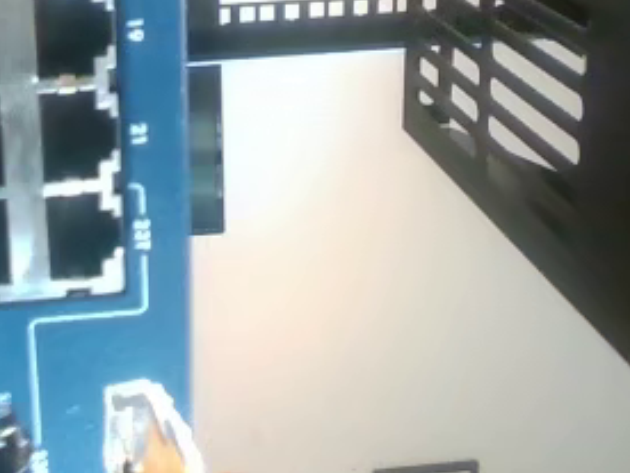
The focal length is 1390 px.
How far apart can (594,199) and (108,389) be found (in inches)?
10.60

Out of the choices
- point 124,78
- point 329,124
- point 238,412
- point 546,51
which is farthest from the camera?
point 238,412

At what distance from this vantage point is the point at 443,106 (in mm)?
583

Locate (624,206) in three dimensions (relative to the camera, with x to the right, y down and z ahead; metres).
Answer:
(0.089, -0.009, 0.414)

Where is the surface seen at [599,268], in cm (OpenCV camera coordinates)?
(8.6, 1.0, 43.4)

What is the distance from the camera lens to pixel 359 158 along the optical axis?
3.307 m

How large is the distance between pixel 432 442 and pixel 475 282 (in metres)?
0.574

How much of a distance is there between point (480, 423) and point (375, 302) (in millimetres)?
595

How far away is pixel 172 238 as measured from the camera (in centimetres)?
18.6

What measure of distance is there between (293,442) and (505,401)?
0.602 metres

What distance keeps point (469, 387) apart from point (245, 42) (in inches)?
121.74

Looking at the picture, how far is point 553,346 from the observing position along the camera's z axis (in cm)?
388.0

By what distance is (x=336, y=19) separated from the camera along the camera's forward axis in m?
0.903

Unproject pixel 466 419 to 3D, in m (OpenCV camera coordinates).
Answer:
(0.422, 0.511, 3.953)

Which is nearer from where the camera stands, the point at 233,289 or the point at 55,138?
the point at 55,138

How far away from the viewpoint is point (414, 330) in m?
3.739

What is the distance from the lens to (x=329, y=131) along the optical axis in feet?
10.715

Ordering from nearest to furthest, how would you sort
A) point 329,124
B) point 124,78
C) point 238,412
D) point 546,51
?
1. point 124,78
2. point 546,51
3. point 329,124
4. point 238,412

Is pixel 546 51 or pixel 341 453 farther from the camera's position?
pixel 341 453

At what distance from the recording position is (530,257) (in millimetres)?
493

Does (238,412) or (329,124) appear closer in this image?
(329,124)

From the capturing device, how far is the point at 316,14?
912 mm
